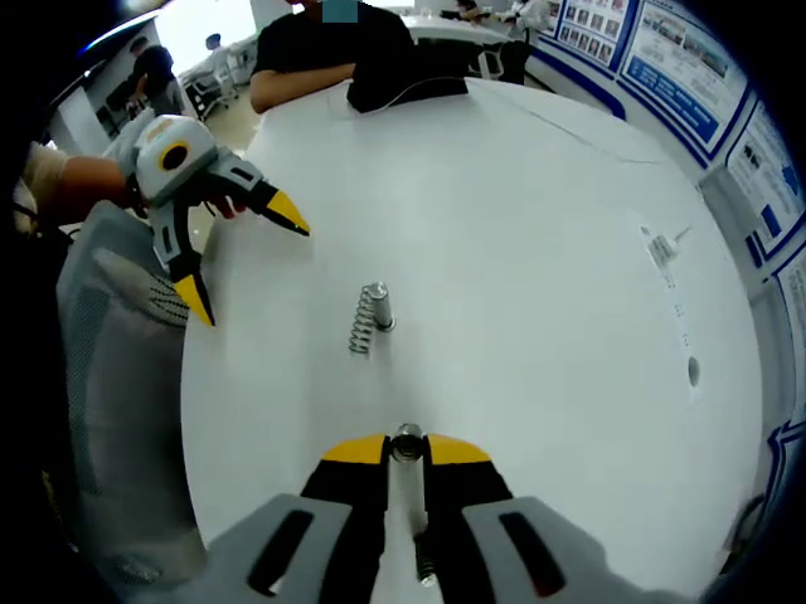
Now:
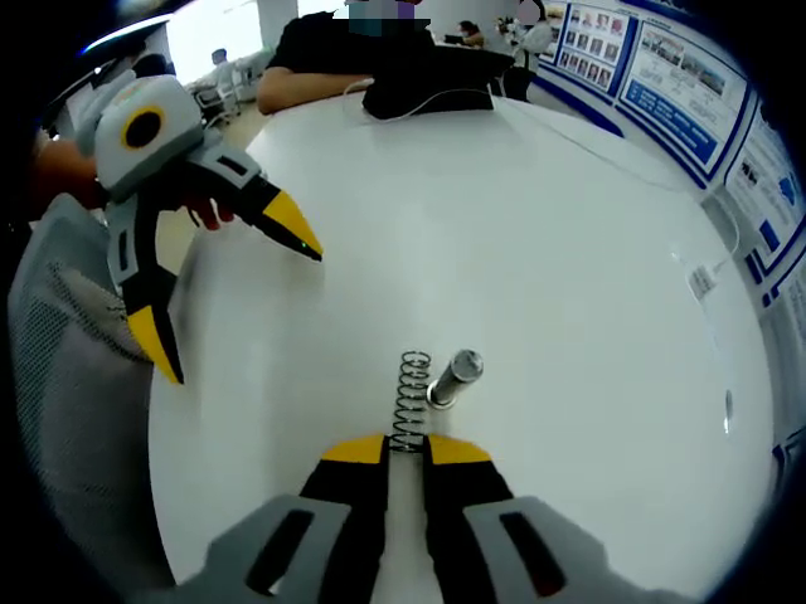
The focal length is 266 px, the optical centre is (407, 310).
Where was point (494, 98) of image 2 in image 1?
[470, 84]
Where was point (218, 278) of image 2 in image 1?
[236, 254]
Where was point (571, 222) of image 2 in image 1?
[519, 196]
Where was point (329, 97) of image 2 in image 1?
[315, 91]
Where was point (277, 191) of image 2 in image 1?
[276, 191]
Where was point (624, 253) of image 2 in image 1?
[571, 222]
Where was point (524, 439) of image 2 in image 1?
[451, 362]
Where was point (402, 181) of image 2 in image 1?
[374, 171]
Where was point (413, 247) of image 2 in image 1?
[377, 224]
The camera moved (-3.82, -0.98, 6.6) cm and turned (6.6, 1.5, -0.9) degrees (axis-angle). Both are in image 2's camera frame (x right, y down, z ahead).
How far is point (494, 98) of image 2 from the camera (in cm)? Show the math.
Same point in image 1: (470, 84)
Lens distortion: too large to triangulate
Depth by eye ≈ 40.4 cm
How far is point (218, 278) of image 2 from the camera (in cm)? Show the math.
Same point in image 1: (236, 254)
Lens distortion: too large to triangulate
Depth by eye ≈ 16.9 cm
